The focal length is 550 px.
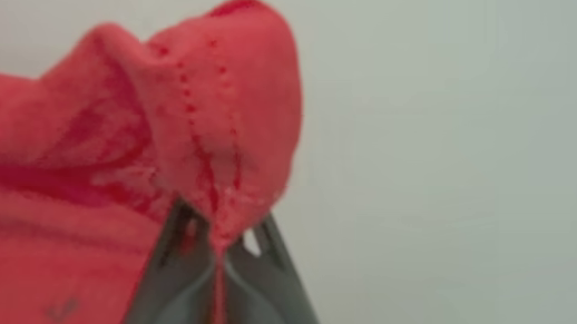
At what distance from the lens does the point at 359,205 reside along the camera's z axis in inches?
9.81

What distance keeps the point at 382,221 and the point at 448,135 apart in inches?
1.87

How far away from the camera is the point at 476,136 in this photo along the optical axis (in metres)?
0.236

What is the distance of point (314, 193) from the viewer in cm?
24.7

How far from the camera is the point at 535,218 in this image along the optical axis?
0.828 ft

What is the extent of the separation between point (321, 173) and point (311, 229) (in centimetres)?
3.0

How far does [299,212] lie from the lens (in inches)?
10.03

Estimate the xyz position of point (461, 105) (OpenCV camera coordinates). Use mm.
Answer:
(69, -23, 230)

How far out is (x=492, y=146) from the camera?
0.779ft

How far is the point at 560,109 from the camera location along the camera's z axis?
23.1 centimetres

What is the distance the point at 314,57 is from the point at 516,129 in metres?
0.088

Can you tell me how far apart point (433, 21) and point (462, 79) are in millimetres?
27

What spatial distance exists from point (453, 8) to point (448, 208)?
0.087 meters

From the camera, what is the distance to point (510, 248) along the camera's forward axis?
25.9 cm

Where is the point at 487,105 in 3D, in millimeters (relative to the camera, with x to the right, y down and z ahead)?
(79, -23, 230)

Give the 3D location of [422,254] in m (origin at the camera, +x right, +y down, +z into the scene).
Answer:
(0.060, 0.042, 0.261)

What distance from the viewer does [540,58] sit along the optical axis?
0.222 metres
